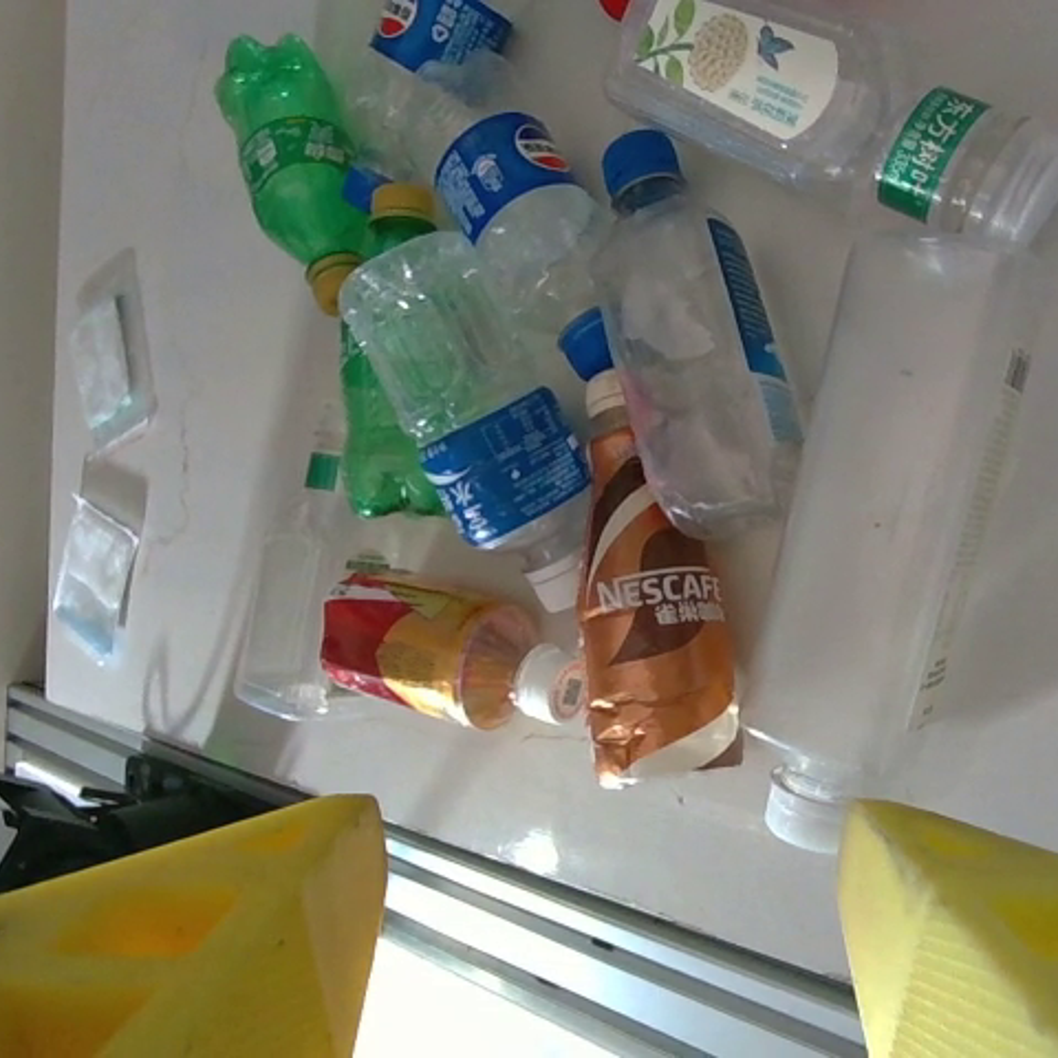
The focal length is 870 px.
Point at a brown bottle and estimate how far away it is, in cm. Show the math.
Position in the image: (660, 662)
Endpoints: (582, 581), (710, 569)
Span in the image = sqrt((710 - 582)**2 + (581 - 569)**2) = 129 px
Actual span ~ 4.8 cm
Depth = focal length * actual span / span in the image = 870 * 4.8 / 129 = 32.4 cm
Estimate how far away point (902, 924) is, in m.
0.08
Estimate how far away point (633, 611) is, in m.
0.32
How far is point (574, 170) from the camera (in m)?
0.40
